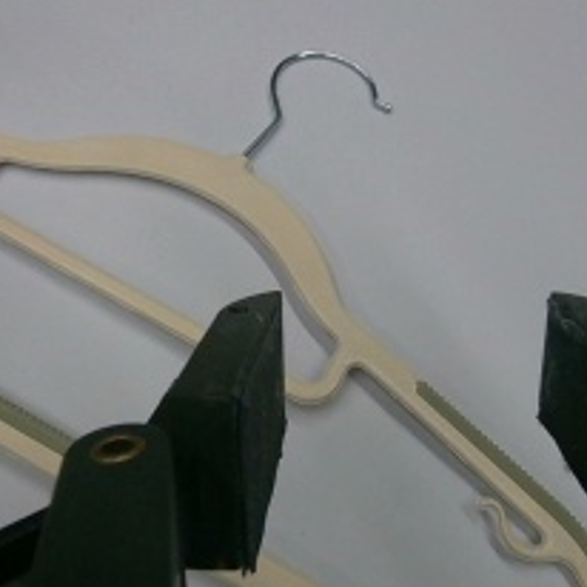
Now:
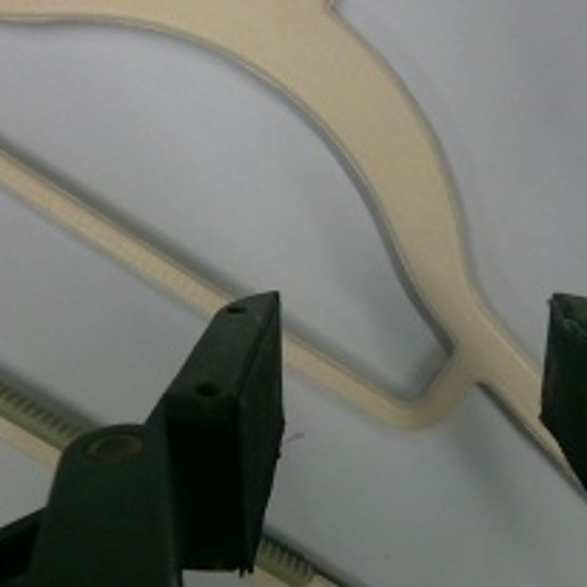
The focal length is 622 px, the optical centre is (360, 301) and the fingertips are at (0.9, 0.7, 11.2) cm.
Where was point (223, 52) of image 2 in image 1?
[187, 187]
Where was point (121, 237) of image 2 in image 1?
[109, 285]
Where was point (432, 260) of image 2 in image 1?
[316, 290]
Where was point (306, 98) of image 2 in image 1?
[236, 207]
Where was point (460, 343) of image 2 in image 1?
[340, 338]
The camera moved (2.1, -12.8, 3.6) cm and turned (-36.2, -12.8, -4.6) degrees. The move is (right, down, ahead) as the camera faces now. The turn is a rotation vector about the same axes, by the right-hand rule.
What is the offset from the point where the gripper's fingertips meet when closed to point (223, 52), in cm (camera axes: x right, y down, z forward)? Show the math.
In image 1: (187, 187)
Lens distortion: small
With the camera's turn undone = (187, 187) rotated by (36.2, 12.8, 4.6) degrees = (327, -353)
Parallax in y = -353 − 52 = -405 px
Pixels from centre = -353 − 301 = -654 px
Depth = (focal length × move down − pixels from centre × move ahead) ÷ parallax = (622 × (-12.8) − (-654) × 3.6) ÷ (-405) = (-7961.6 − (-2354.4)) ÷ (-405) = -5607.2 ÷ (-405) = 13.8 cm
Right of the camera = (x − centre x) × depth ÷ focal length = (223 − 360) × 13.8 ÷ 622 = -3.0 cm
Down from the camera = (y − centre y) × depth ÷ focal length = (52 − 301) × 13.8 ÷ 622 = -5.5 cm
From the fingertips = (right, down, depth) − fingertips = (-3.0, -5.5, 13.8) − (0.9, 0.7, 11.2) = (-3.9, -6.2, 2.6) cm
Is that point where the fingertips would close? no
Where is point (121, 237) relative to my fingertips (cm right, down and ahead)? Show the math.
In image 1: (109, 285)
Lens distortion: small
With the camera's turn undone = (109, 285) rotated by (36.2, 12.8, 4.6) degrees = (241, -182)
Parallax in y = -182 − 237 = -419 px
Pixels from centre = -182 − 301 = -483 px
Depth = (focal length × move down − pixels from centre × move ahead) ÷ parallax = (622 × (-12.8) − (-483) × 3.6) ÷ (-419) = (-7961.6 − (-1738.8)) ÷ (-419) = -6222.8 ÷ (-419) = 14.9 cm
Right of the camera = (x − centre x) × depth ÷ focal length = (121 − 360) × 14.9 ÷ 622 = -5.7 cm
Down from the camera = (y − centre y) × depth ÷ focal length = (237 − 301) × 14.9 ÷ 622 = -1.5 cm
From the fingertips = (right, down, depth) − fingertips = (-5.7, -1.5, 14.9) − (0.9, 0.7, 11.2) = (-6.6, -2.2, 3.7) cm
Is that point where the fingertips would close? no
